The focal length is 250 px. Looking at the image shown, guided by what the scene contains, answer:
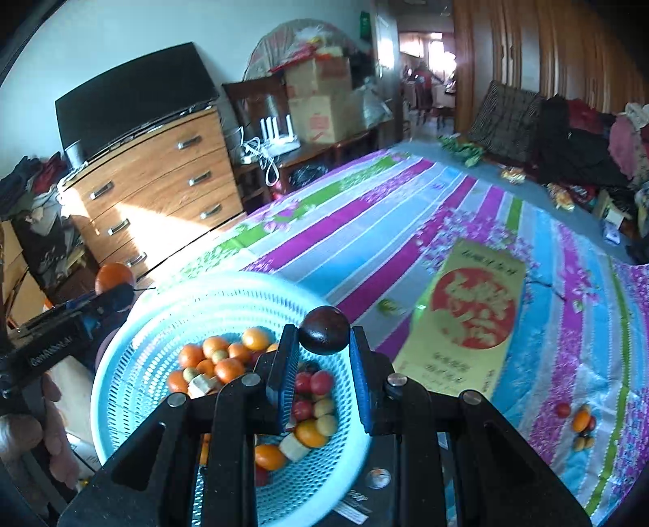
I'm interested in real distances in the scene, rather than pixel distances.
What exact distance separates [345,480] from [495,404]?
0.860ft

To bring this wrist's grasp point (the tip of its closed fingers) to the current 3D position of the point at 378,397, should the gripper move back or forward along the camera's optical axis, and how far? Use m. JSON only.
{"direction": "back", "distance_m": 0.058}

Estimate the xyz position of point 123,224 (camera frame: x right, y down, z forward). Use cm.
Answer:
(-84.1, -19.1, 78.9)

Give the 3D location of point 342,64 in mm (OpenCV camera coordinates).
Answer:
(124, -1374, 1246)

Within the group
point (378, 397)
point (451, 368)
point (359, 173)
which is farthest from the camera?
point (359, 173)

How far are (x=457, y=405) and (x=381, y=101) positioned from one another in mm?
2106

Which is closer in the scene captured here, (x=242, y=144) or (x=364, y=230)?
(x=364, y=230)

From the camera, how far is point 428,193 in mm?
687

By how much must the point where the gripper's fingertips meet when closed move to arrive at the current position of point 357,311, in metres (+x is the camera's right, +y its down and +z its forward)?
(0.056, 0.033, 0.281)

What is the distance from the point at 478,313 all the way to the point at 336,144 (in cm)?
144.3

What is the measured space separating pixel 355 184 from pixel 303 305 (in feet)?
1.79

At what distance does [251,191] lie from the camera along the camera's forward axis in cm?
134.8

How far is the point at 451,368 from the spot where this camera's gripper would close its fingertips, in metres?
0.18

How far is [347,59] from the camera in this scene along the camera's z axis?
1.26 m

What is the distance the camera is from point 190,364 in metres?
0.31

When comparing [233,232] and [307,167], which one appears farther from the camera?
[307,167]

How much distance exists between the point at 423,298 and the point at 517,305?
0.438 ft

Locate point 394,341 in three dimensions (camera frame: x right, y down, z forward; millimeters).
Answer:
(109, 110, 366)

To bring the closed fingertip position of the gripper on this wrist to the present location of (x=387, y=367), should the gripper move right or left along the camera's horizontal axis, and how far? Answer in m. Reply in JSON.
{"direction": "right", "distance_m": 0.023}

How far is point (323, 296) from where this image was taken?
440mm

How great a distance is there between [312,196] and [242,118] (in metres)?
1.04

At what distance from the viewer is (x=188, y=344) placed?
1.081ft

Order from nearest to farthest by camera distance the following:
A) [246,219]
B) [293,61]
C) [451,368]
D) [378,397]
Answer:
[378,397]
[451,368]
[246,219]
[293,61]

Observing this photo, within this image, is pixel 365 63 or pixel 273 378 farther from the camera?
pixel 365 63

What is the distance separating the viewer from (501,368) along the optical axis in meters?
0.21

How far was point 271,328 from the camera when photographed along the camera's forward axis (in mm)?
359

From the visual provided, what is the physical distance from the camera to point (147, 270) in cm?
95.5
